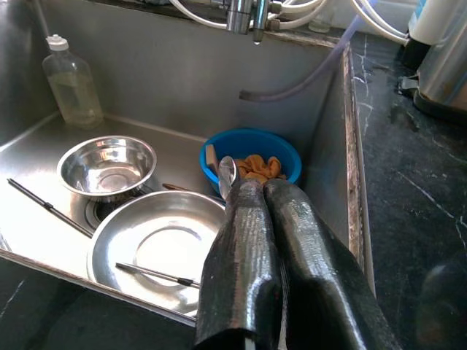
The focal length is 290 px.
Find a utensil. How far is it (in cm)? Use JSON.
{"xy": [106, 168], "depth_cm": 49.3}
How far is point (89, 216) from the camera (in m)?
0.432
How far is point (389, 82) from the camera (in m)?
0.304
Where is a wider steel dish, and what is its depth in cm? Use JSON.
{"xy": [164, 231], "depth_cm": 41.4}
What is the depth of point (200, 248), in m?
0.401
